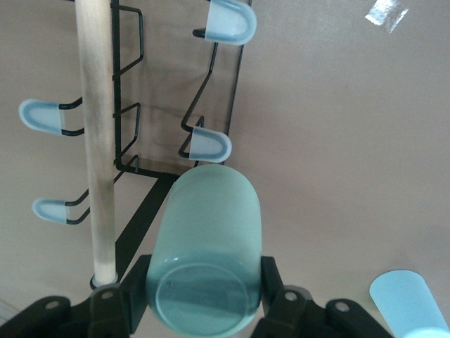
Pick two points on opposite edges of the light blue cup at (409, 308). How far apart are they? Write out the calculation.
True span: about 6.9 cm
Edge pixels: (386, 322), (433, 296)
Span in pixels = sqrt((433 - 386)^2 + (322 - 296)^2) = 54 px
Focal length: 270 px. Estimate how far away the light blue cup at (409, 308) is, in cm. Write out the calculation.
Distance = focal length * true span / span in pixels = 270 * 6.9 / 54 = 34.5 cm
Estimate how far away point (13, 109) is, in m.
0.324
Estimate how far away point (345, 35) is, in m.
0.260
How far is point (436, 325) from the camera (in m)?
0.320
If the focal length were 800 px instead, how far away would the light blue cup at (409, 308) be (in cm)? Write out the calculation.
Distance = focal length * true span / span in pixels = 800 * 6.9 / 54 = 102.2 cm
